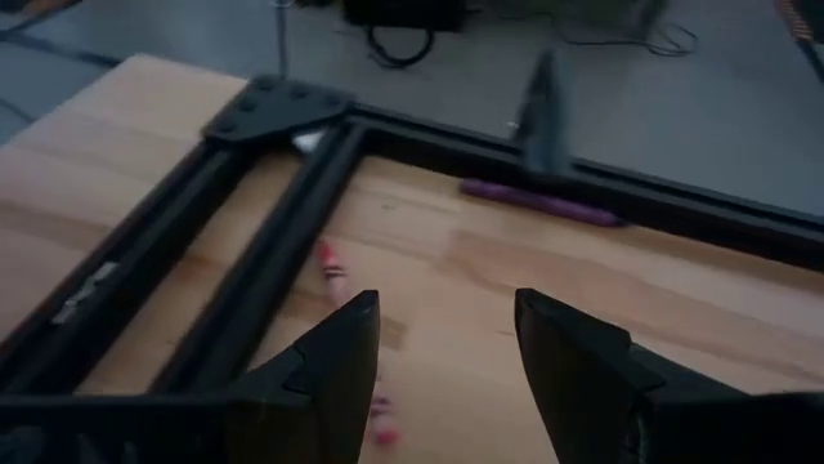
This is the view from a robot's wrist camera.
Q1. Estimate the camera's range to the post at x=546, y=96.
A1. About 9.1 inches.

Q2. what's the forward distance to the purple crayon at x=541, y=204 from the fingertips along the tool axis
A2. About 4.7 inches.

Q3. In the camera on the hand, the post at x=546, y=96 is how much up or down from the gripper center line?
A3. 1.9 inches up.

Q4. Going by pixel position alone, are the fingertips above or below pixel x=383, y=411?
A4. Above.

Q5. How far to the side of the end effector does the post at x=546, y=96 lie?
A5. 2.5 inches right.

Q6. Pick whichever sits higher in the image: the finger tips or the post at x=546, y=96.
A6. The post at x=546, y=96.

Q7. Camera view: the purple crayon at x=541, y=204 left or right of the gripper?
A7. Right.

